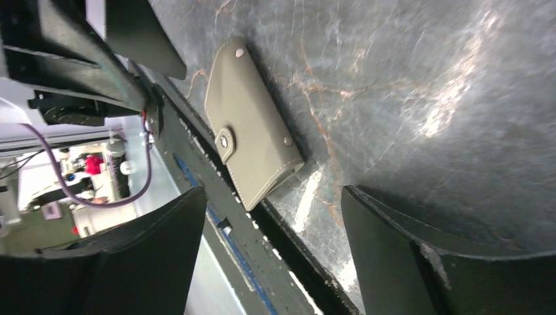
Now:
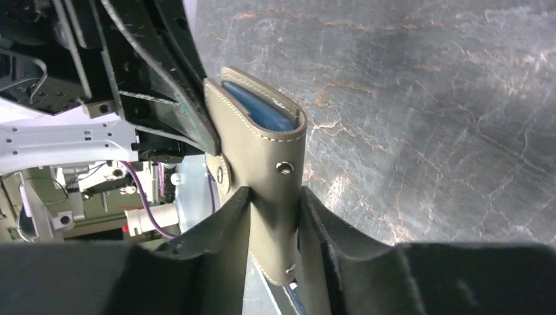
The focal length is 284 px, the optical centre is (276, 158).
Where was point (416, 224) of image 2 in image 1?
[325, 63]
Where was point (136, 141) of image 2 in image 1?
[35, 98]
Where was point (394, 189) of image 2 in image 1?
[297, 33]
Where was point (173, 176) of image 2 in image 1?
[122, 164]
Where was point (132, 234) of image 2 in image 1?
[83, 235]
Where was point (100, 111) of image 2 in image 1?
out of view
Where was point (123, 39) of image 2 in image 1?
out of view
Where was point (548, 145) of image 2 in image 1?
out of view
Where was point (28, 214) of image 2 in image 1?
out of view
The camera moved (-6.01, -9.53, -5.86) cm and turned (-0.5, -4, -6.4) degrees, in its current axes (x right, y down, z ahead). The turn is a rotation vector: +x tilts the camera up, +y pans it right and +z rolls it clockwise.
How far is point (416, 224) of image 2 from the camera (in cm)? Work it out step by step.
In image 1: (325, 63)
Lens distortion: small
With the camera's turn undone = (325, 63) rotated by (0.5, 4, 6.4) degrees = (357, 66)
Parallax in y = 66 − 224 = -158 px
Pixels from centre = 66 − 158 = -92 px
Depth = (focal length × move down − pixels from centre × move ahead) ÷ parallax = (284 × (-9.53) − (-92) × (-5.86)) ÷ (-158) = (-2706.52 − 539.12) ÷ (-158) = -3245.64 ÷ (-158) = 20.5 cm
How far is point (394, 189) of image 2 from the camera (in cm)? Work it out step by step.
In image 1: (297, 33)
Lens distortion: small
With the camera's turn undone = (297, 33) rotated by (0.5, 4, 6.4) degrees = (331, 33)
Parallax in y = 33 − 189 = -156 px
Pixels from centre = 33 − 158 = -125 px
Depth = (focal length × move down − pixels from centre × move ahead) ÷ parallax = (284 × (-9.53) − (-125) × (-5.86)) ÷ (-156) = (-2706.52 − 732.5) ÷ (-156) = -3439.02 ÷ (-156) = 22.0 cm
